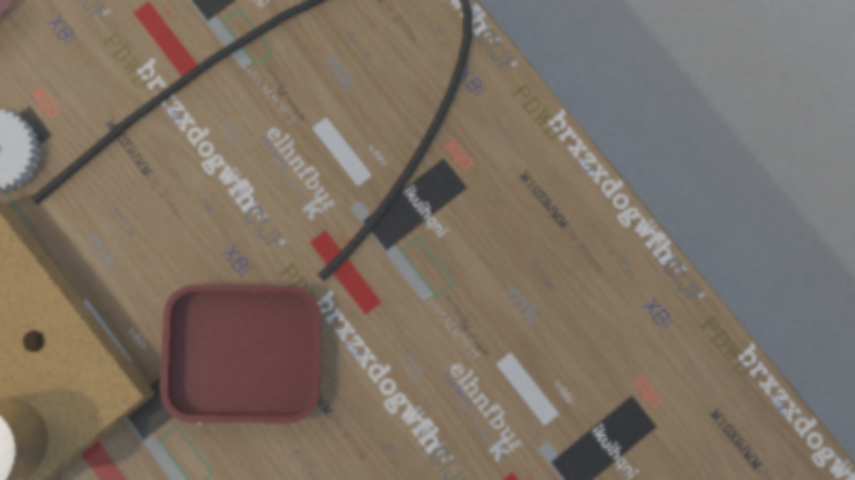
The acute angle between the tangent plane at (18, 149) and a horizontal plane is 1°.
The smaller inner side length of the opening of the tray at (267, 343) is 64 mm.
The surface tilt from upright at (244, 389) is 90°.
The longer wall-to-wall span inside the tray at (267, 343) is 76 mm.
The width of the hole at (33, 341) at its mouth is 12 mm.
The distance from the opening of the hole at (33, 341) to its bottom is 22 mm.
